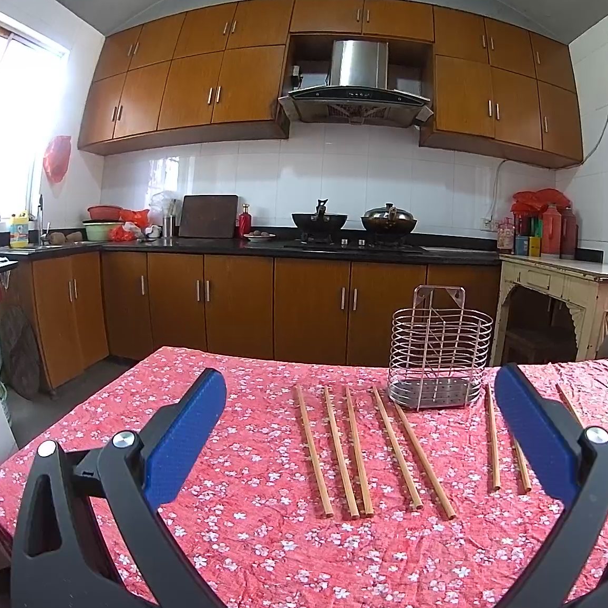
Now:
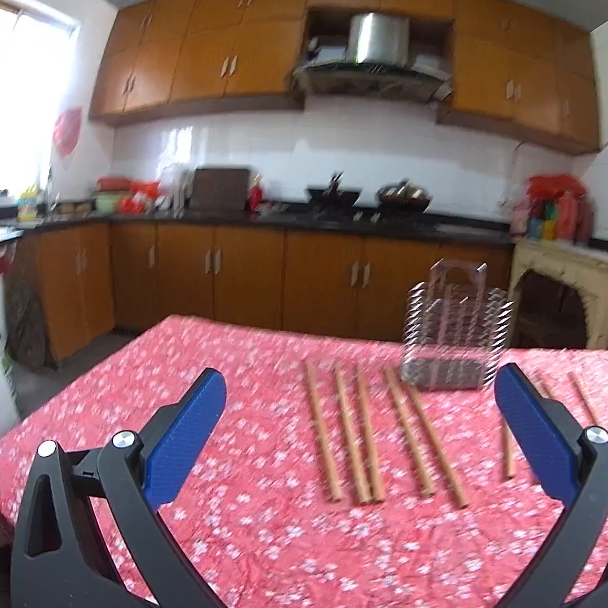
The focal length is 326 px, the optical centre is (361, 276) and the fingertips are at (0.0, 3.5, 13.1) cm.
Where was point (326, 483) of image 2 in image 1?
[318, 500]
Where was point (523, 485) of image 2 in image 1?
[510, 495]
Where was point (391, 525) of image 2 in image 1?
[380, 537]
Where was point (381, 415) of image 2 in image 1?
[370, 436]
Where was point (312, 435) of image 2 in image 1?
[303, 456]
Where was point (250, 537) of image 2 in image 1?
[247, 551]
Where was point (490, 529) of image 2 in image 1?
[478, 538]
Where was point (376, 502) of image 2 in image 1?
[366, 516]
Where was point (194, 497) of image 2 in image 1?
[193, 516]
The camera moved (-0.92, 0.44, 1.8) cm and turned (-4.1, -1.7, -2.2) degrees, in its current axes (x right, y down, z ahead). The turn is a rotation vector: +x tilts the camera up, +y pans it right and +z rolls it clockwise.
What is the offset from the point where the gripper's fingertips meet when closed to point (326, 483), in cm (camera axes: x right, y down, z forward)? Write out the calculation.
Match in image 1: (318, 500)
Lens distortion: too large to triangulate
Estimated depth ≈ 24.2 cm
Right of the camera ≈ -3.1 cm
Down from the camera ≈ 18.2 cm
From the fingertips = (right, down, depth) - fingertips = (-3.1, 18.2, 24.2) - (0.0, 3.5, 13.1) = (-3.1, 14.7, 11.1) cm
Between the fingers? no
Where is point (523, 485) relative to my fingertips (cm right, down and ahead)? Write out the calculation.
Match in image 1: (510, 495)
Lens distortion: too large to triangulate
Estimated depth ≈ 23.7 cm
Right of the camera ≈ 15.7 cm
Down from the camera ≈ 20.3 cm
From the fingertips = (right, down, depth) - fingertips = (15.7, 20.3, 23.7) - (0.0, 3.5, 13.1) = (15.7, 16.8, 10.6) cm
Between the fingers? no
